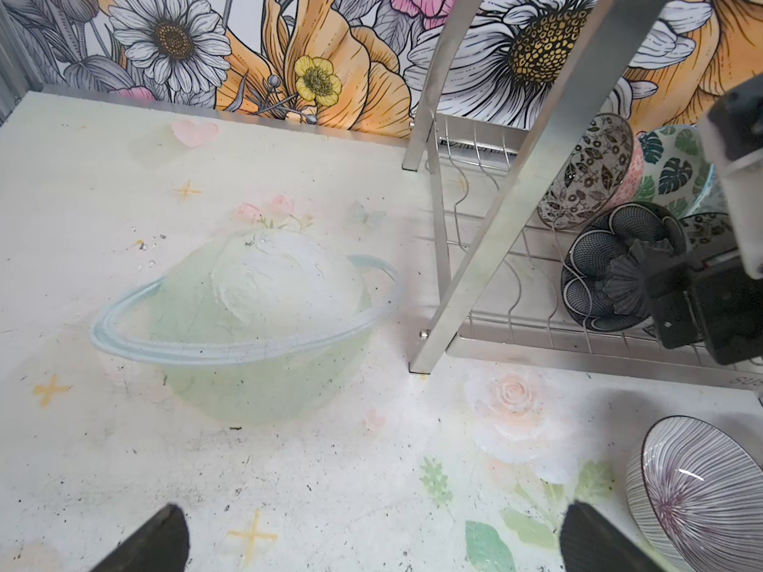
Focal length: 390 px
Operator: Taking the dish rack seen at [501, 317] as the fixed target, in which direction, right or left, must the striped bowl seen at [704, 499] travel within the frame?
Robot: Left.
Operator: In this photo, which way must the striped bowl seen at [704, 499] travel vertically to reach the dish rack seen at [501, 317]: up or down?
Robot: Up.
